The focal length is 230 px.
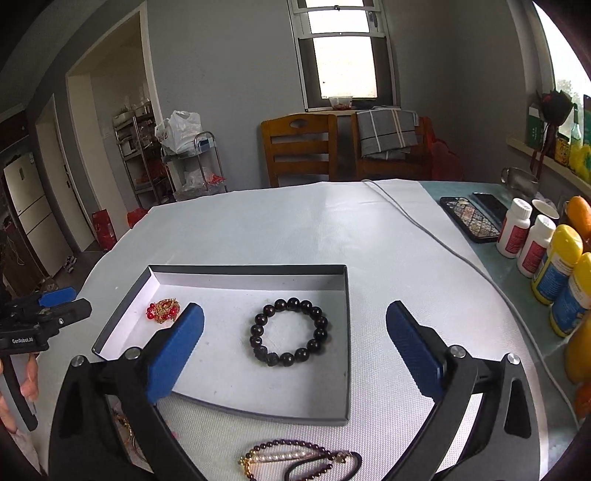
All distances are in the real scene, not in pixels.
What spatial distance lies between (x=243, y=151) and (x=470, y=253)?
1.248 meters

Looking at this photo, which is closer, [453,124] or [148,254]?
[148,254]

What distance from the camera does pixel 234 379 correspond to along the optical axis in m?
0.191

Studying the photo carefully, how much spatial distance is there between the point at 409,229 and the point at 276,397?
32.8 centimetres

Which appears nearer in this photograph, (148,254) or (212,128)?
(148,254)

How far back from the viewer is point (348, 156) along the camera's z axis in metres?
1.102

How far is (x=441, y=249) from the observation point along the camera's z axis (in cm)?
30.3

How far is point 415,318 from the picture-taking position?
0.727 feet

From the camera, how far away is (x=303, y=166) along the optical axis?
1174mm

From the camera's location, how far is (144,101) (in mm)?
1955

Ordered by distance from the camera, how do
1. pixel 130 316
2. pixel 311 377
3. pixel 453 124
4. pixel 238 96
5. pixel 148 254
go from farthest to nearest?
pixel 238 96
pixel 453 124
pixel 148 254
pixel 130 316
pixel 311 377

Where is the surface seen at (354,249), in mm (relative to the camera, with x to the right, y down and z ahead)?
(93, 11, 337)

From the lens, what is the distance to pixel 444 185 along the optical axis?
48.4 centimetres

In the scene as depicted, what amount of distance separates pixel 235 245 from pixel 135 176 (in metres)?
2.525

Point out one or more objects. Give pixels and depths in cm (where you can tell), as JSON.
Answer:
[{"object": "shallow white-lined box", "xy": [345, 370]}, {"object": "black bead bracelet", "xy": [289, 332]}, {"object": "grey cable", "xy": [443, 244]}, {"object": "dark phone", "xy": [470, 218], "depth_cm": 33.8}]

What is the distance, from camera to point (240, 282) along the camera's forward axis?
0.289 m

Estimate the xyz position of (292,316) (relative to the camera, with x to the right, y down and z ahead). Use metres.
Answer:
(0.000, 0.084, 0.251)

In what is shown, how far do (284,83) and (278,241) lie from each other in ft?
3.504
